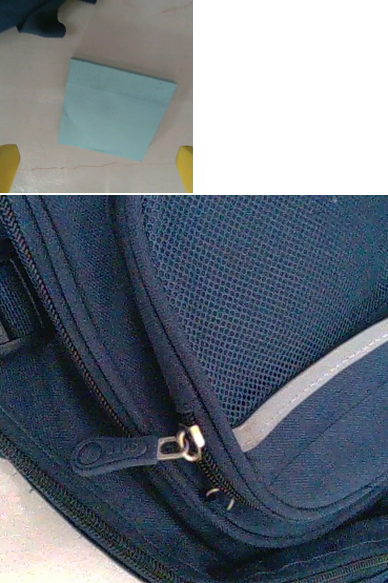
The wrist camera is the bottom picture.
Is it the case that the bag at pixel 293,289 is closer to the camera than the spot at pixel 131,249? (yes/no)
No.
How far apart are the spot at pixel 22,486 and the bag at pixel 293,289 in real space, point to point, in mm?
Best guess: 135mm.
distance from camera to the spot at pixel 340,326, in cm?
16.5cm, roughly.
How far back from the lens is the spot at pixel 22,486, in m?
That's 0.171m.
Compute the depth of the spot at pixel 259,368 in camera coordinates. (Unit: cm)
Looks like 14.3cm.
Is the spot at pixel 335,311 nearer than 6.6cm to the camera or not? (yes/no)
No.
